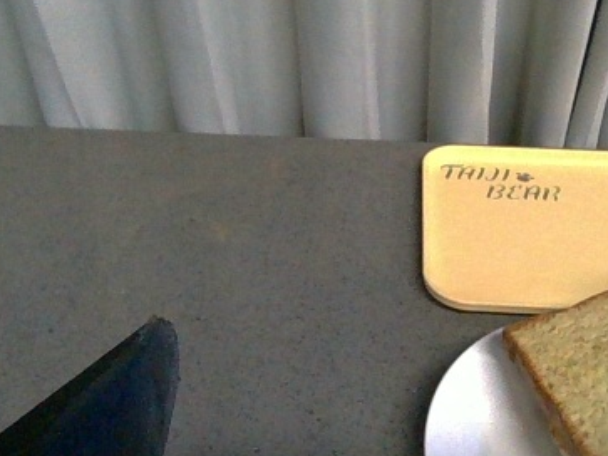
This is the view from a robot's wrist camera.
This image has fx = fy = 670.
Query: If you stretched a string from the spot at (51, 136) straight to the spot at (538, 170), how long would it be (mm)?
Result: 508 mm
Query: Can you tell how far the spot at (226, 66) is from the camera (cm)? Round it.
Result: 66 cm
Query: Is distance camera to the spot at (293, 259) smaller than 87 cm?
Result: yes
